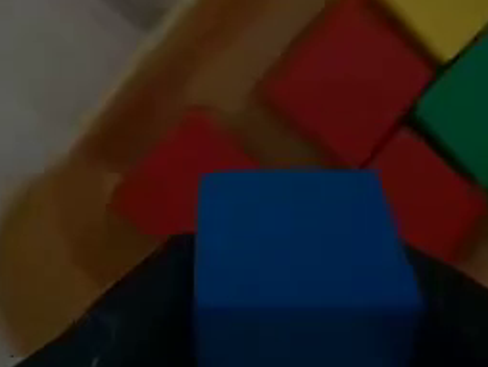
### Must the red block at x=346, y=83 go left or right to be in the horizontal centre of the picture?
left

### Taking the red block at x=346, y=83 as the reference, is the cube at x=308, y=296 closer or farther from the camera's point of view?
closer

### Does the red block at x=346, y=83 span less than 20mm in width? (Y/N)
N

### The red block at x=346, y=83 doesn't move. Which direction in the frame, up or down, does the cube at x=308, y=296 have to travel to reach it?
up

